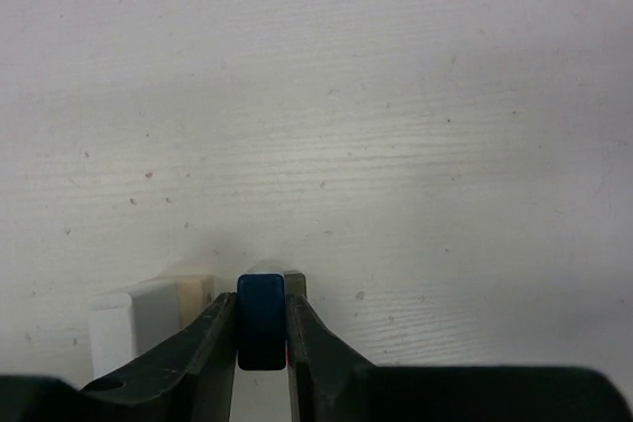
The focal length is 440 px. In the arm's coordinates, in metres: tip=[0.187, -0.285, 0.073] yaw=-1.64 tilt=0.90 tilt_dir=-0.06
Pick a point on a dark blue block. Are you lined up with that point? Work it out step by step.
Dark blue block: pixel (262, 323)
Spot straight below the gripper: (256, 325)
Error right in the picture ≈ 0.002 m
Error up in the picture ≈ 0.002 m
Picture right, in the arm's axes = (cos(yaw), sin(yaw)) = (cos(-1.64), sin(-1.64)) = (-0.069, -0.998)
Picture up, in the arm's axes = (-sin(yaw), cos(yaw)) = (0.998, -0.069)
Move = error right × picture right + error up × picture up = 0.002 × (-0.069, -0.998) + 0.002 × (0.998, -0.069) = (0.002, -0.002) m
Target = tip + move = (0.187, -0.285) + (0.002, -0.002) = (0.189, -0.287) m
Distance to move = √(0.002² + (-0.002)²) = 0.003 m
Lined up (within 0.02 m)? 0.003 < 0.02, so yes
